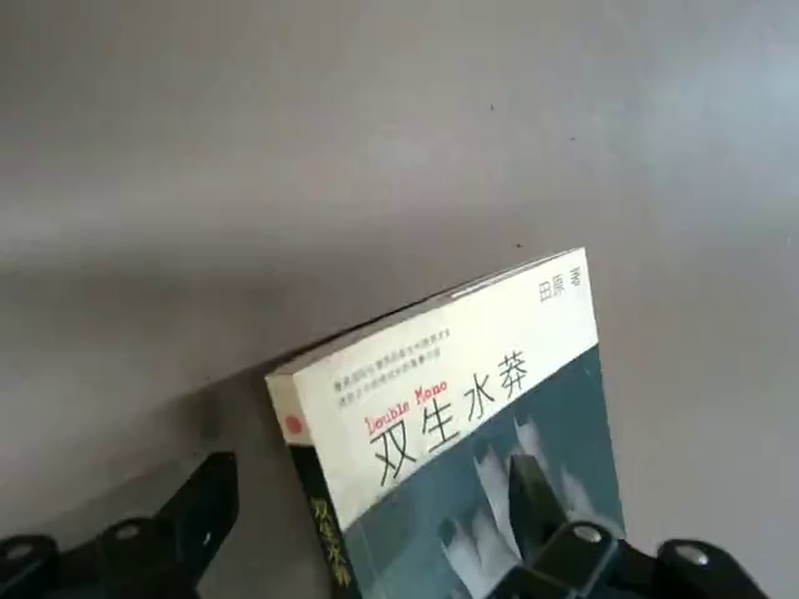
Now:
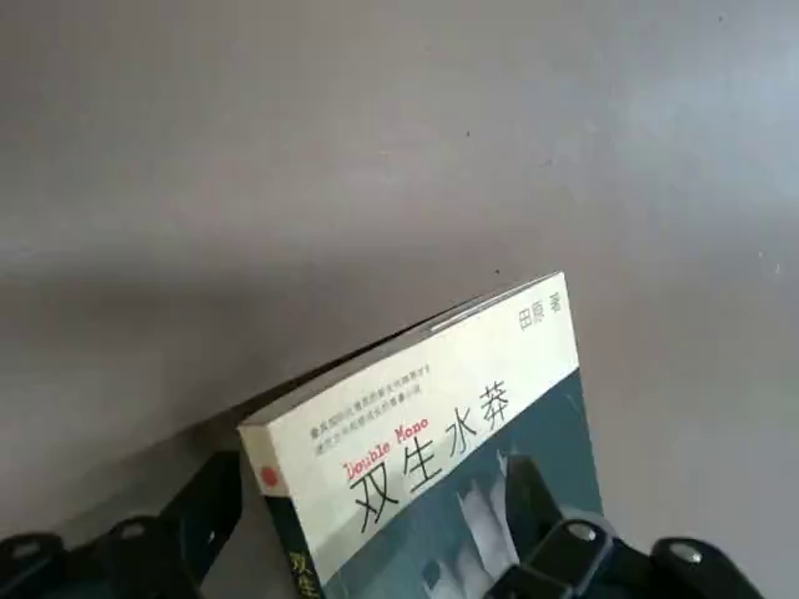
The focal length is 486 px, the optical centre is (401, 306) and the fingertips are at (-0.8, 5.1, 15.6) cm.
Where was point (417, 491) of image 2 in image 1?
[435, 451]
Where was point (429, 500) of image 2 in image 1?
[447, 460]
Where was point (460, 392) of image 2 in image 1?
[478, 358]
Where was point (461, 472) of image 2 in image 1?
[478, 436]
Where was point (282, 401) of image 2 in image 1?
[305, 356]
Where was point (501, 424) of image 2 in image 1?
[518, 393]
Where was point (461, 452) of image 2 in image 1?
[478, 417]
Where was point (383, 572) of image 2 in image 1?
[401, 525]
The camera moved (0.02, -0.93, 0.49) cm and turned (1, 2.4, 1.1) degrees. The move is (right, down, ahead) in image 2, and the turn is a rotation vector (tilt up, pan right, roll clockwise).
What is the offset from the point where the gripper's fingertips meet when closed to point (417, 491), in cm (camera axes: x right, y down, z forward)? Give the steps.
In image 1: (435, 451)
Lens distortion: small
With the camera's turn undone = (435, 451) rotated by (-1, -2.4, -1.1) degrees = (418, 459)
Parallax in y = 459 - 491 = -32 px
Pixels from centre = 459 - 306 = 153 px
Depth = (focal length * move down - pixels from centre * move ahead) / parallax = (486 * (-0.93) - 153 * 0.49) / (-32) = (-451.98 - 74.97) / (-32) = -526.95 / (-32) = 16.5 cm
Right of the camera = (x - centre x) * depth / focal length = (417 - 401) * 16.5 / 486 = 0.5 cm
Down from the camera = (y - centre y) * depth / focal length = (491 - 306) * 16.5 / 486 = 6.3 cm
Offset = (right, down, depth) - fingertips = (0.5, 6.3, 16.5) - (-0.8, 5.1, 15.6) = (1.3, 1.2, 0.9) cm
Would closing now pinch that exact spot? maybe
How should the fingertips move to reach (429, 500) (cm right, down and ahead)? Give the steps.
In image 1: (447, 460)
Lens distortion: small
With the camera's turn undone = (447, 460) rotated by (-1, -2.4, -1.1) degrees = (430, 468)
Parallax in y = 468 - 500 = -32 px
Pixels from centre = 468 - 306 = 162 px
Depth = (focal length * move down - pixels from centre * move ahead) / parallax = (486 * (-0.93) - 162 * 0.49) / (-32) = (-451.98 - 79.38) / (-32) = -531.36 / (-32) = 16.6 cm
Right of the camera = (x - centre x) * depth / focal length = (429 - 401) * 16.6 / 486 = 1.0 cm
Down from the camera = (y - centre y) * depth / focal length = (500 - 306) * 16.6 / 486 = 6.6 cm
Offset = (right, down, depth) - fingertips = (1.0, 6.6, 16.6) - (-0.8, 5.1, 15.6) = (1.8, 1.5, 1.0) cm
Would closing now pinch that exact spot? maybe
